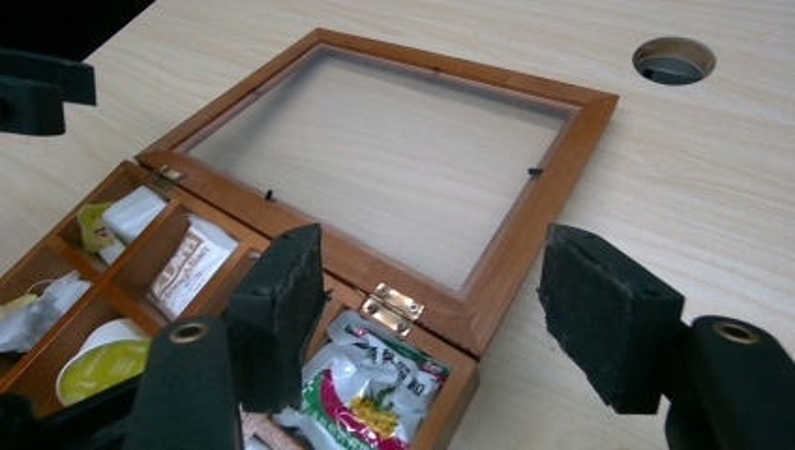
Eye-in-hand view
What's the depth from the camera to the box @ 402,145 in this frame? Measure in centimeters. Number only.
29.2

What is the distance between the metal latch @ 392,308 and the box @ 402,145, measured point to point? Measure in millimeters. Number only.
148

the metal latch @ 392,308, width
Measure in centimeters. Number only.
1.5

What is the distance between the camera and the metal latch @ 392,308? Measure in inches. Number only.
7.0

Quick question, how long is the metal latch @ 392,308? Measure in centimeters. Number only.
2.2

